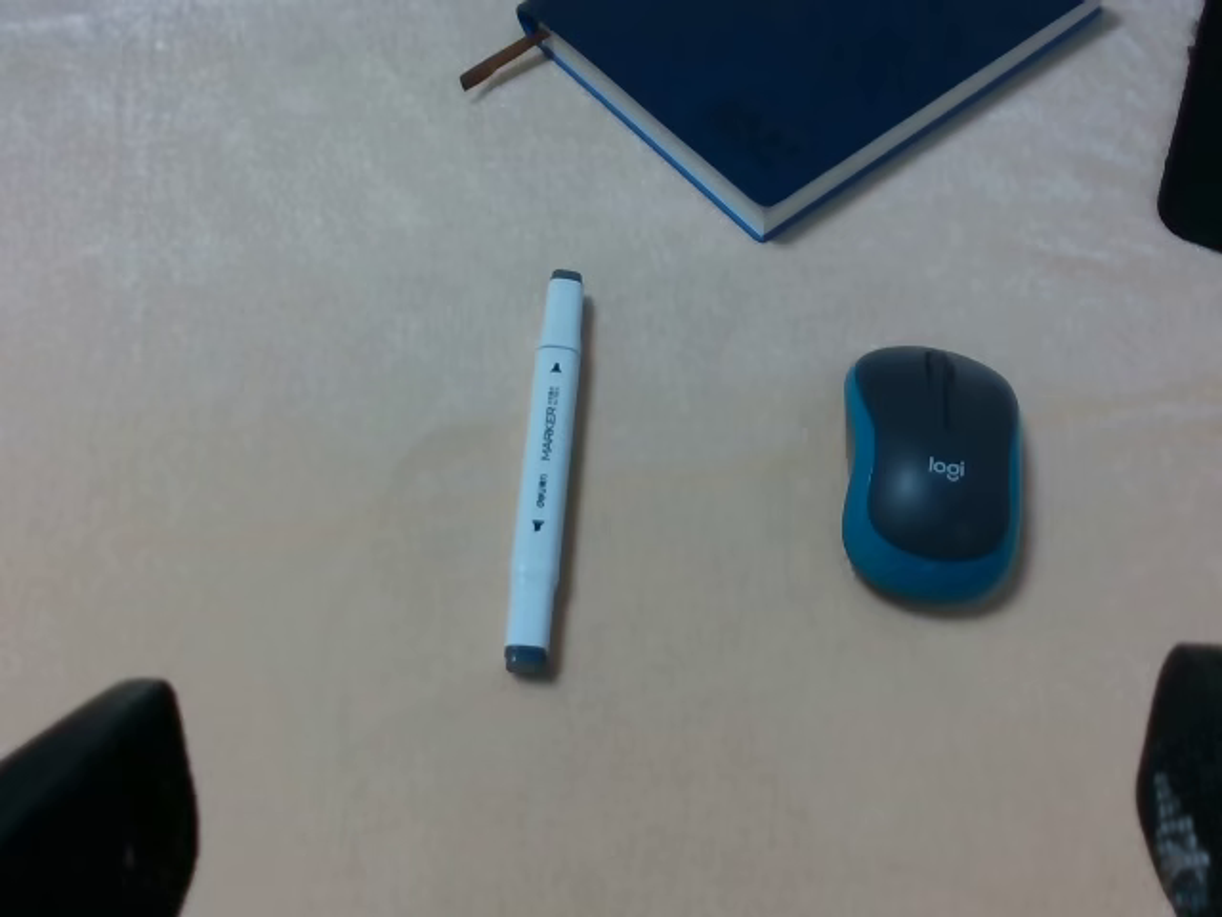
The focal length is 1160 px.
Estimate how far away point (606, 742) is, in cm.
34.4
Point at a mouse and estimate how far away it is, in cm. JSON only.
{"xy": [930, 524], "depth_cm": 35.2}
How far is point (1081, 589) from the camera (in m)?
0.375
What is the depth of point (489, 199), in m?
0.453
